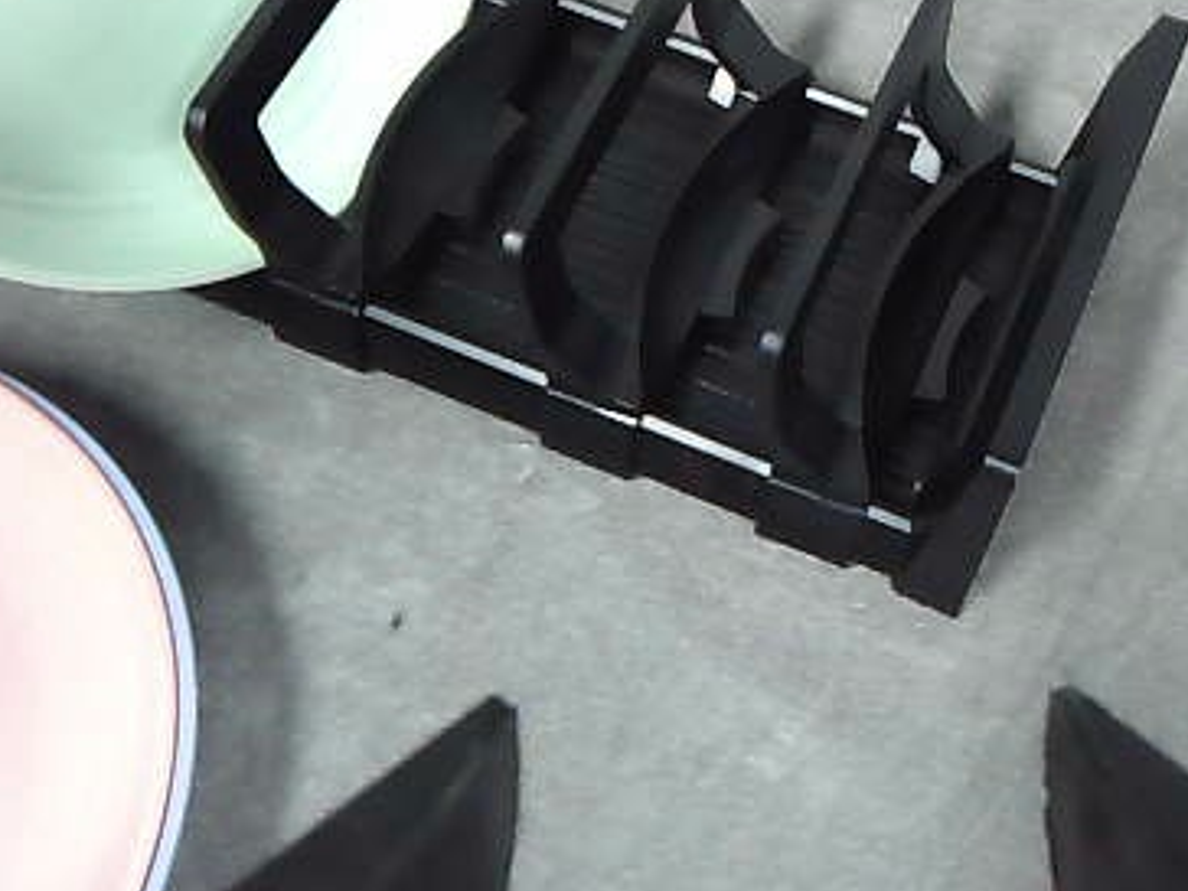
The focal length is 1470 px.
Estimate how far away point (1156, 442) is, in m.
0.359
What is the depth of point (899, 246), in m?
0.345
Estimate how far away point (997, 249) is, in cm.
36.8
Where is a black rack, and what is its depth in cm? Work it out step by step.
Location: (788, 298)
Edges: (258, 7), (1074, 320)
Span in the image = sqrt((1074 - 258)^2 + (320 - 7)^2) = 874 px
True span: about 18.3 cm
Distance = focal length * true span / span in the image = 1470 * 18.3 / 874 = 30.8 cm
